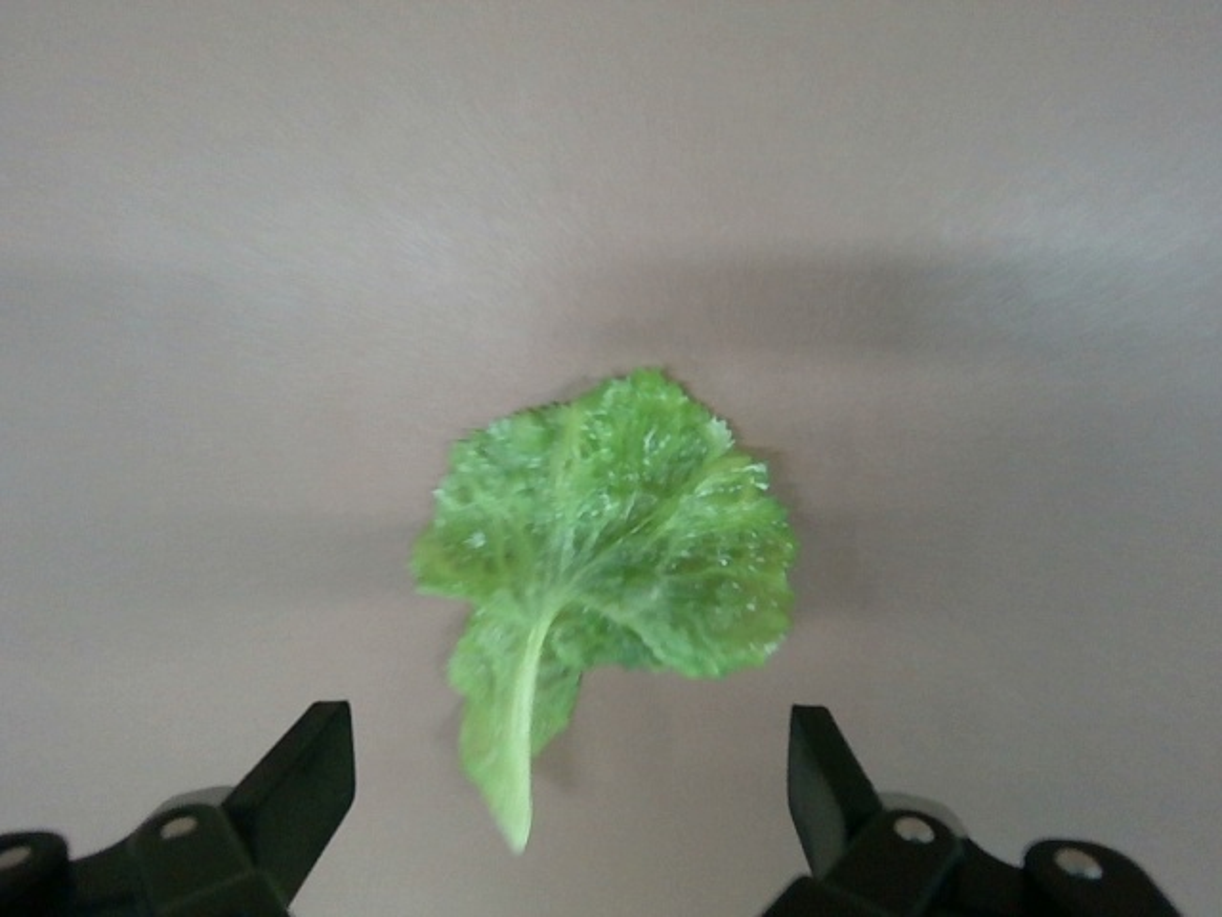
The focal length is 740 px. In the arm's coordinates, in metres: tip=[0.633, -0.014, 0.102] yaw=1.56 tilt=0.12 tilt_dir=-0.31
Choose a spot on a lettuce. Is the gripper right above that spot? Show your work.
Lettuce: at (611, 543)
Where the gripper would land: (596, 597)
Error right in the picture ≈ 0.006 m
Error up in the picture ≈ 0.017 m
Picture right, in the arm's axes = (cos(yaw), sin(yaw)) = (cos(1.56), sin(1.56)) = (0.011, 1.000)
Picture up, in the arm's axes = (-sin(yaw), cos(yaw)) = (-1.000, 0.011)
Move = error right * picture right + error up * picture up = 0.006 * (0.011, 1.000) + 0.017 * (-1.000, 0.011) = (-0.017, 0.006) m
New position = tip + move = (0.633, -0.014) + (-0.017, 0.006) = (0.616, -0.008) m
Length of the move = sqrt((-0.017)^2 + 0.006^2) = 0.018 m
Lined up (within 0.02 m)? 0.018 < 0.02, so yes
